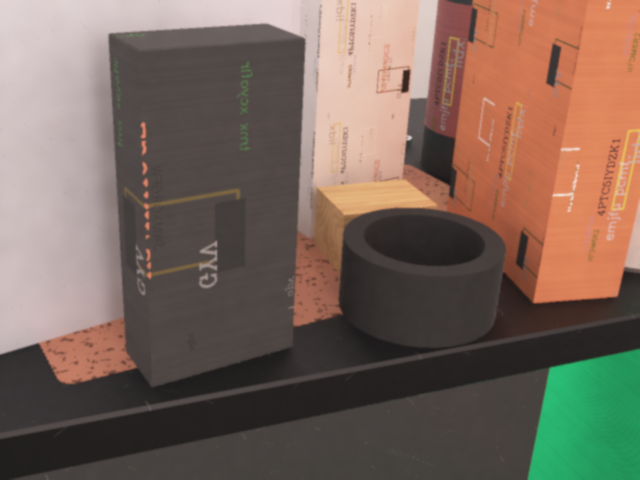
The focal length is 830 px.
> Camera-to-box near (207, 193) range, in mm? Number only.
416
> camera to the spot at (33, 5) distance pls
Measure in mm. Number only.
408
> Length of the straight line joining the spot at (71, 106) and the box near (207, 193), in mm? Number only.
91
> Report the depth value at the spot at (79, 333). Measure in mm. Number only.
490
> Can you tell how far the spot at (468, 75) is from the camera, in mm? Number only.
631
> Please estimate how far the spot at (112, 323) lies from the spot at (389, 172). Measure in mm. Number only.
254
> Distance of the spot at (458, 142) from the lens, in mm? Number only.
656
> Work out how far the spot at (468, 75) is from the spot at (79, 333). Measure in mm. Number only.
342
